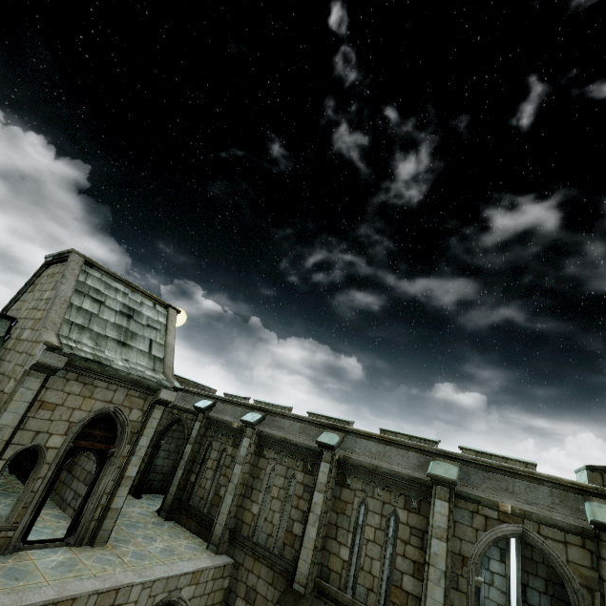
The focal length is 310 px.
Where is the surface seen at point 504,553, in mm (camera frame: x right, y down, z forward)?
(6449, 8059, 9742)

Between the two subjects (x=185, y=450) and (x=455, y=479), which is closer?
(x=455, y=479)

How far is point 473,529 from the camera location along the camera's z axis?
314 inches

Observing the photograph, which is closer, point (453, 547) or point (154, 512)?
point (453, 547)

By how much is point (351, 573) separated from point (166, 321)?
11.1 meters

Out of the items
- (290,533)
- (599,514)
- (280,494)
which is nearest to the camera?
(599,514)

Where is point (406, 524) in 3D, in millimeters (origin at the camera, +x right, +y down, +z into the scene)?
(3016, 6498, 8910)

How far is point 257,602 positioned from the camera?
32.2 ft

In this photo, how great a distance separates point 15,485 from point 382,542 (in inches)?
542

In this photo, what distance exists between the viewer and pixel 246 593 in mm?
10124

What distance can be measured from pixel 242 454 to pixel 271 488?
1.72 m

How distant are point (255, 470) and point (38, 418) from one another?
7449mm

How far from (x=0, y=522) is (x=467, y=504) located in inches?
473

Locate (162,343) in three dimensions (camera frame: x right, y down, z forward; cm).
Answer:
(-567, 165, 1235)

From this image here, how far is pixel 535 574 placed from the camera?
30.2 feet

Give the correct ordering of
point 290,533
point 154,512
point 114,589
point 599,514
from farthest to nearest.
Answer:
1. point 154,512
2. point 290,533
3. point 114,589
4. point 599,514

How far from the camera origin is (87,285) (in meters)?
10.6

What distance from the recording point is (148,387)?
410 inches

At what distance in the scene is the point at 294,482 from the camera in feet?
37.4

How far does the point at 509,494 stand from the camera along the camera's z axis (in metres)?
8.04

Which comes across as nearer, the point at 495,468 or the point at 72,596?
the point at 72,596

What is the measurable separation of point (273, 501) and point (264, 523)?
0.74 metres

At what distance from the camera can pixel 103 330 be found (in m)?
10.3
